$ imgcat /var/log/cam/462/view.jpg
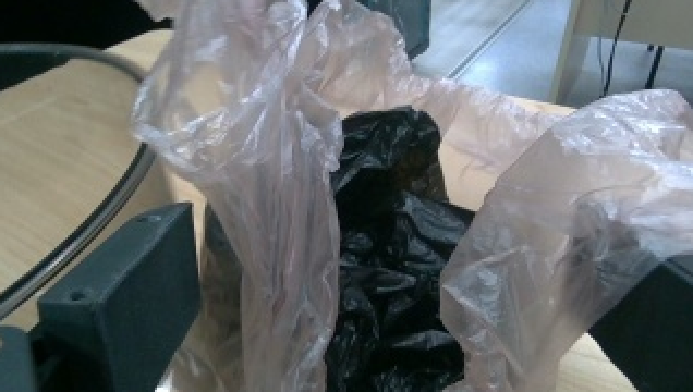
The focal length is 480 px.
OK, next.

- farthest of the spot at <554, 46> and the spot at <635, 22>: the spot at <554, 46>
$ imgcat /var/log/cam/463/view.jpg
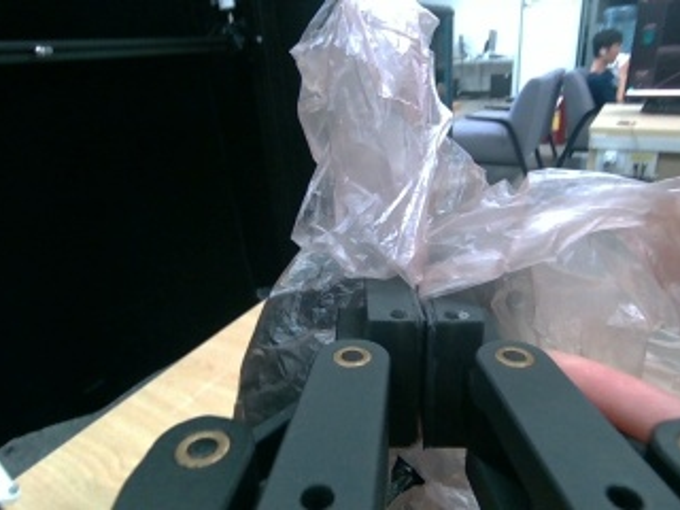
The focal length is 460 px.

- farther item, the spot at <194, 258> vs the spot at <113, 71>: the spot at <194, 258>
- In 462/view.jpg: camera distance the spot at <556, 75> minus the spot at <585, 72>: -0.32 metres
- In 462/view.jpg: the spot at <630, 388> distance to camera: 0.22 metres
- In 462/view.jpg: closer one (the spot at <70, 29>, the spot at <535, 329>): the spot at <535, 329>
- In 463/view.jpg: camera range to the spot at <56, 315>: 1.15 metres
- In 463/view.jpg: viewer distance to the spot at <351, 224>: 0.10 metres
